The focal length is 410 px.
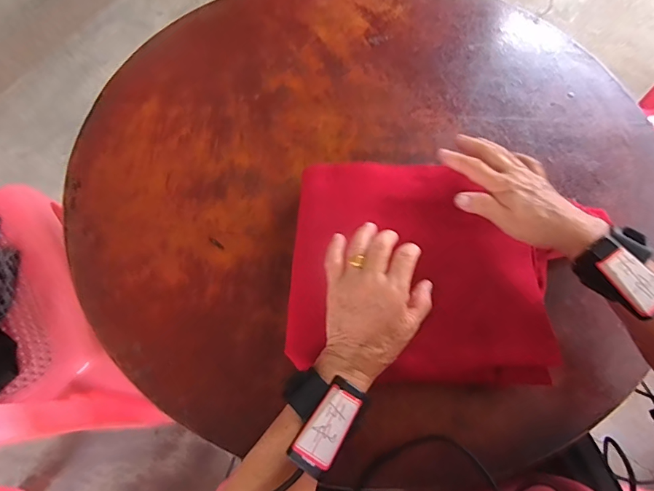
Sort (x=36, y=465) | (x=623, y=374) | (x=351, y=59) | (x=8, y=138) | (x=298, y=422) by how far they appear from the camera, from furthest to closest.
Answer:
(x=8, y=138), (x=36, y=465), (x=351, y=59), (x=623, y=374), (x=298, y=422)

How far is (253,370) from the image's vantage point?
0.438 meters

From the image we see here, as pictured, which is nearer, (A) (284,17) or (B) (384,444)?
(B) (384,444)

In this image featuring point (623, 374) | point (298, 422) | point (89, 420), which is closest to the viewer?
point (298, 422)

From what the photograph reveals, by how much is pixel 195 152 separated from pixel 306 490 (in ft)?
1.413

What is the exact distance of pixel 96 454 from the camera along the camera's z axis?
33.94 inches

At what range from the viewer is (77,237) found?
499 mm

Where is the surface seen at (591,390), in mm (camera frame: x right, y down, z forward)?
(278, 153, 431)

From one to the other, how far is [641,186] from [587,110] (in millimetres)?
134

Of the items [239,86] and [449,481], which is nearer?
[449,481]

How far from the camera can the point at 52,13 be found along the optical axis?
1.386 metres

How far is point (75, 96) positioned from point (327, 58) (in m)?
1.036

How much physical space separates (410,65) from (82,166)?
0.498 metres

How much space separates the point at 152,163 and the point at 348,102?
28.9cm

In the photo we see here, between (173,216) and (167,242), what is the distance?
1.45 inches

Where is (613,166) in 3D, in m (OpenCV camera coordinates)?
(0.393, -0.108, 0.561)

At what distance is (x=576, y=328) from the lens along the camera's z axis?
460 millimetres

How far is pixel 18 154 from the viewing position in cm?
117.3

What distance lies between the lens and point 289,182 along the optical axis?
0.544 m

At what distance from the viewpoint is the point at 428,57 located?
0.645 meters

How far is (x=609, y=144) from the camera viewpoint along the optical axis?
57.5 centimetres

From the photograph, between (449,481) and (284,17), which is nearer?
(449,481)

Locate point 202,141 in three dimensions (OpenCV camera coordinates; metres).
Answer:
(-0.173, -0.144, 0.567)
